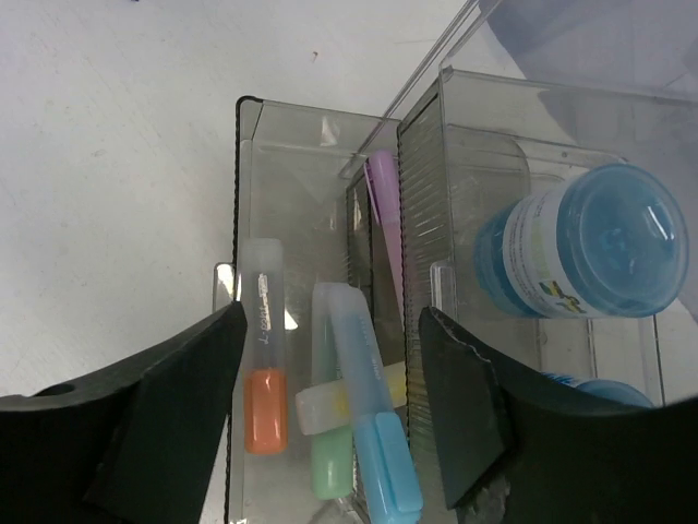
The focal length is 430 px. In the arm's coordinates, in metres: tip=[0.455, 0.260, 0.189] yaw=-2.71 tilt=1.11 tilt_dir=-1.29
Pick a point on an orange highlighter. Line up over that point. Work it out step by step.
Orange highlighter: pixel (263, 372)
Spot straight below the gripper: (288, 330)
Error right in the image ≈ -0.013 m
Error up in the image ≈ -0.024 m
Image right, in the arm's axes = (cos(yaw), sin(yaw)) = (cos(-2.71), sin(-2.71)) = (-0.908, -0.418)
Image up, in the arm's axes = (-sin(yaw), cos(yaw)) = (0.418, -0.908)
Move = error right × image right + error up × image up = -0.013 × (-0.908, -0.418) + (-0.024) × (0.418, -0.908) = (0.002, 0.027) m
Target = tip + move = (0.455, 0.260) + (0.002, 0.027) = (0.457, 0.287) m
Distance to move = √(0.002² + 0.027²) = 0.027 m
Lined up to begin with (within 0.02 m)? 0.027 ≥ 0.02, so no
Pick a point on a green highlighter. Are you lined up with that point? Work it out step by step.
Green highlighter: pixel (328, 464)
Spot straight below the gripper: (288, 330)
Error right in the image ≈ 0.023 m
Error up in the image ≈ -0.071 m
Image right, in the arm's axes = (cos(yaw), sin(yaw)) = (cos(-2.71), sin(-2.71)) = (-0.908, -0.418)
Image up, in the arm's axes = (-sin(yaw), cos(yaw)) = (0.418, -0.908)
Move = error right × image right + error up × image up = 0.023 × (-0.908, -0.418) + (-0.071) × (0.418, -0.908) = (-0.051, 0.055) m
Target = tip + move = (0.455, 0.260) + (-0.051, 0.055) = (0.404, 0.315) m
Distance to move = √((-0.051)² + 0.055²) = 0.075 m
Lined up (within 0.02 m)? 0.075 ≥ 0.02, so no
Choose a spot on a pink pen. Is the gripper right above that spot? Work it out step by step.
Pink pen: pixel (384, 197)
Spot straight below the gripper: (288, 330)
Error right in the image ≈ 0.054 m
Error up in the image ≈ 0.080 m
Image right, in the arm's axes = (cos(yaw), sin(yaw)) = (cos(-2.71), sin(-2.71)) = (-0.908, -0.418)
Image up, in the arm's axes = (-sin(yaw), cos(yaw)) = (0.418, -0.908)
Move = error right × image right + error up × image up = 0.054 × (-0.908, -0.418) + 0.080 × (0.418, -0.908) = (-0.016, -0.095) m
Target = tip + move = (0.455, 0.260) + (-0.016, -0.095) = (0.439, 0.165) m
Distance to move = √((-0.016)² + (-0.095)²) = 0.096 m
Lined up (within 0.02 m)? 0.096 ≥ 0.02, so no
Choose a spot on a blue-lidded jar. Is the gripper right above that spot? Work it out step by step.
Blue-lidded jar: pixel (594, 257)
Spot straight below the gripper: (288, 330)
Error right in the image ≈ 0.103 m
Error up in the image ≈ 0.024 m
Image right, in the arm's axes = (cos(yaw), sin(yaw)) = (cos(-2.71), sin(-2.71)) = (-0.908, -0.418)
Image up, in the arm's axes = (-sin(yaw), cos(yaw)) = (0.418, -0.908)
Move = error right × image right + error up × image up = 0.103 × (-0.908, -0.418) + 0.024 × (0.418, -0.908) = (-0.083, -0.065) m
Target = tip + move = (0.455, 0.260) + (-0.083, -0.065) = (0.372, 0.195) m
Distance to move = √((-0.083)² + (-0.065)²) = 0.105 m
Lined up (within 0.02 m)? 0.105 ≥ 0.02, so no
